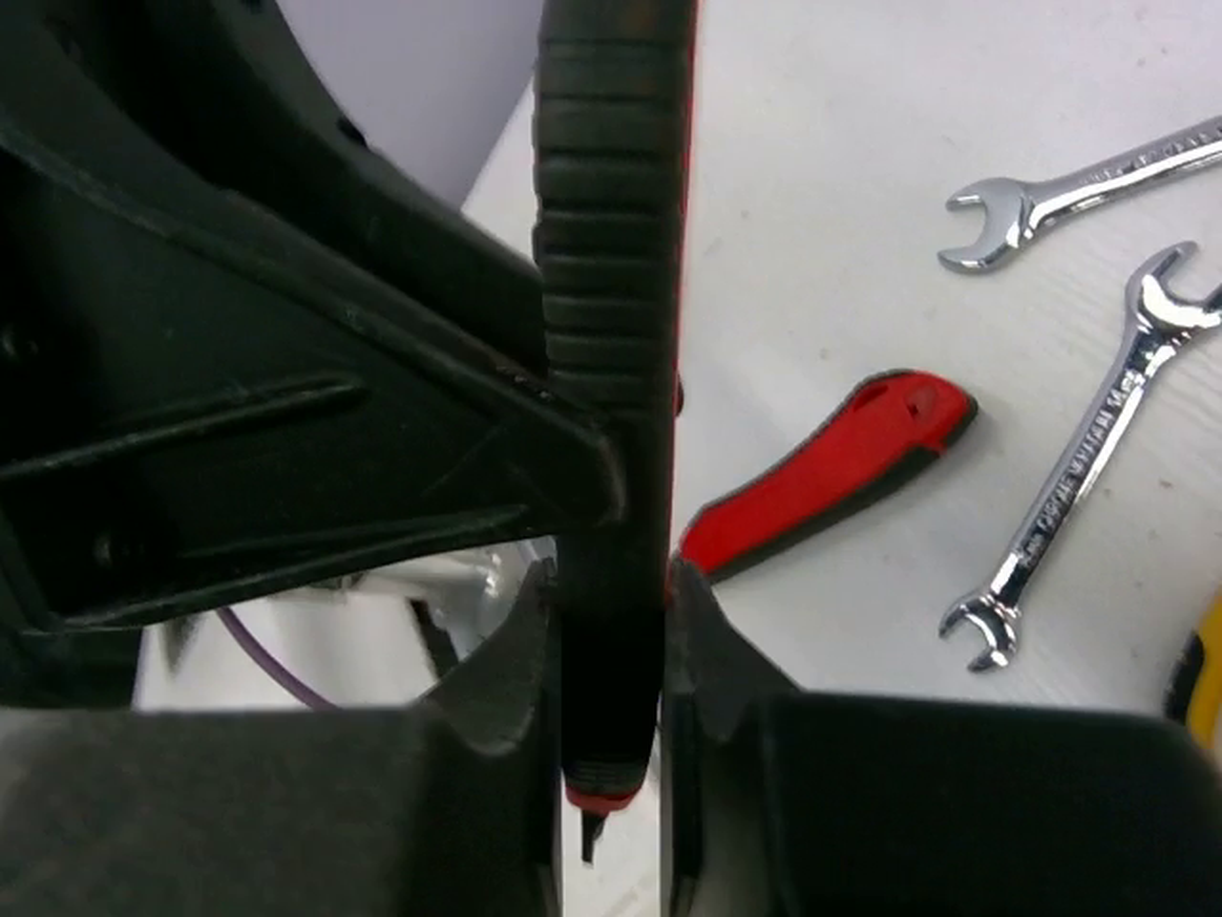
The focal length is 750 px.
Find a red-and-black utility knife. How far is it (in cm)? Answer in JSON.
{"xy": [902, 419], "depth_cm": 26.6}
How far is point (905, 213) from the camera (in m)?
0.30
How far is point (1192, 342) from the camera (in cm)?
22.4
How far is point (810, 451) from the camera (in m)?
0.29
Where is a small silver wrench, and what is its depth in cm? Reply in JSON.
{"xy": [1165, 319], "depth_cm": 22.9}
